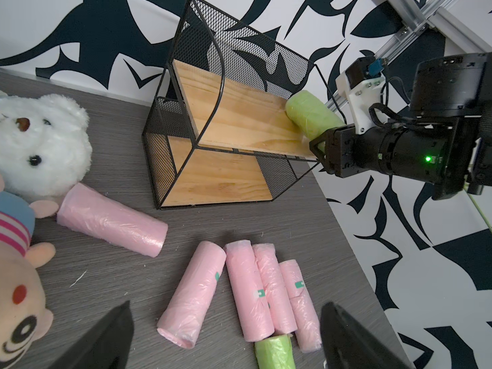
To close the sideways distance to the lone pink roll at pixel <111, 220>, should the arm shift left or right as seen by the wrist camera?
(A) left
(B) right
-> A
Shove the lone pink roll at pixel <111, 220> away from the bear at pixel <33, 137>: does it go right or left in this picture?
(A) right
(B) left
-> A
